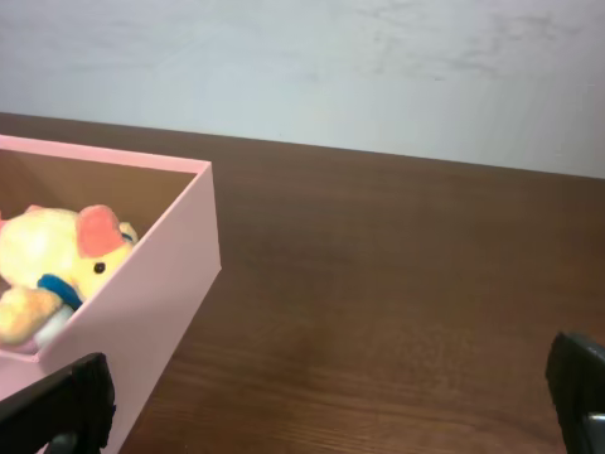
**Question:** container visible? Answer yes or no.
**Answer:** Yes

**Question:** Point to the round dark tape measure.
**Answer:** No round dark tape measure in view, so I can't say.

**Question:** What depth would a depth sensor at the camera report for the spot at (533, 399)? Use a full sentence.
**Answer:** The depth of the spot at (533, 399) is 27.0 cm.

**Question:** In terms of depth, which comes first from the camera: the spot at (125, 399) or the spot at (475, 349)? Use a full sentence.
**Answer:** Depth-wise, of the spot at (125, 399) and the spot at (475, 349), the nearer is the spot at (125, 399).

